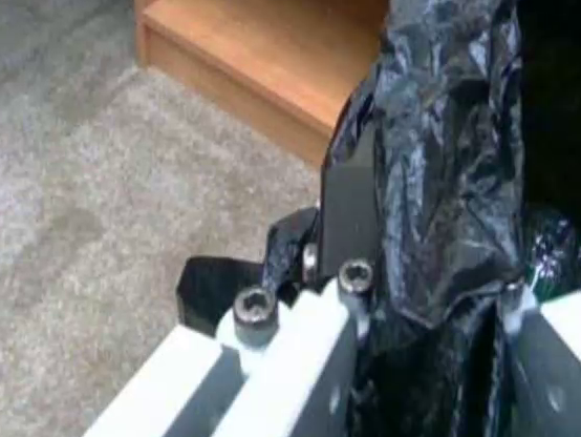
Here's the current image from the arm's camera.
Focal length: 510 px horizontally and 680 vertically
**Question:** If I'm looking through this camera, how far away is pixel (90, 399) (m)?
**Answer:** around 0.469 m

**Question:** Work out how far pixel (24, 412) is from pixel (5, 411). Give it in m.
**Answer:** around 0.014 m

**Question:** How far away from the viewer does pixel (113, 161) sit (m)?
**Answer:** around 0.616 m

